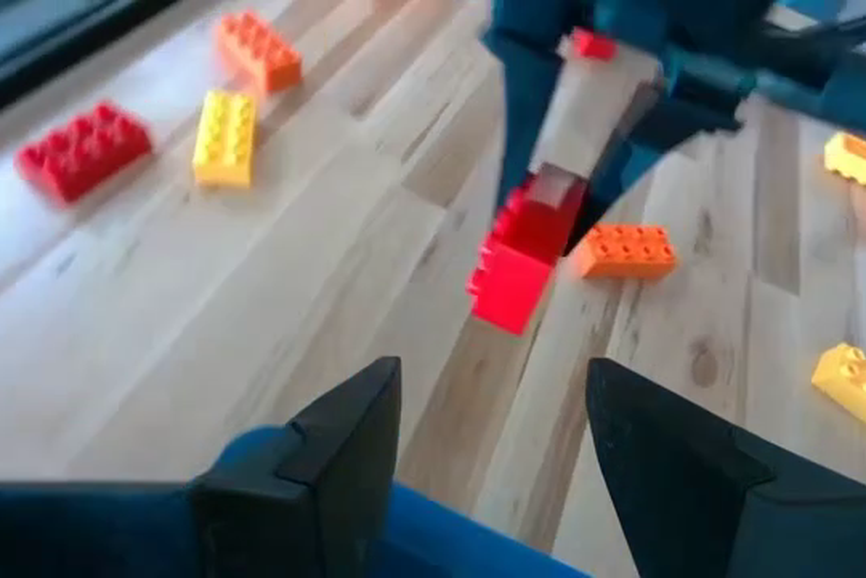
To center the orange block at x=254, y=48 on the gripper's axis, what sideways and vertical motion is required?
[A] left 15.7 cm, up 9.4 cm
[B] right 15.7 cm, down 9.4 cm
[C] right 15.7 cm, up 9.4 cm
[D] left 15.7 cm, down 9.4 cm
[A] left 15.7 cm, up 9.4 cm
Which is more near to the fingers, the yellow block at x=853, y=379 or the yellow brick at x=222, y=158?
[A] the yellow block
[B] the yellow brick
[B] the yellow brick
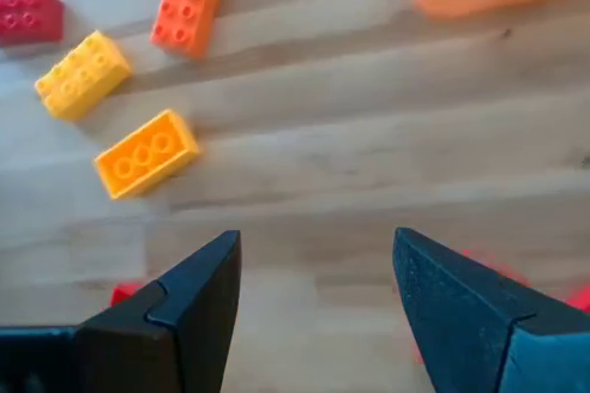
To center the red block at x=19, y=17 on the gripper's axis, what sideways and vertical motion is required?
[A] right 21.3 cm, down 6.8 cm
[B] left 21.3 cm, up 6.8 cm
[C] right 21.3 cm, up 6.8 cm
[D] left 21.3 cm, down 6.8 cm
[B] left 21.3 cm, up 6.8 cm
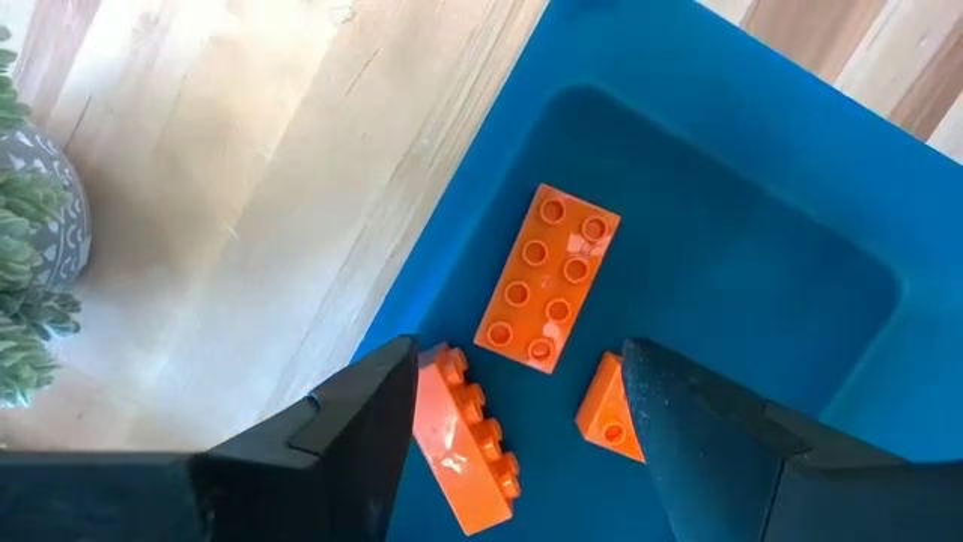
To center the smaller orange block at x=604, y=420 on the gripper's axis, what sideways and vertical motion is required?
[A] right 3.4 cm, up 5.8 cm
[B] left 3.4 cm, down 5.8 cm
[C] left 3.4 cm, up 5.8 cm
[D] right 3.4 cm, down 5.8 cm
[D] right 3.4 cm, down 5.8 cm
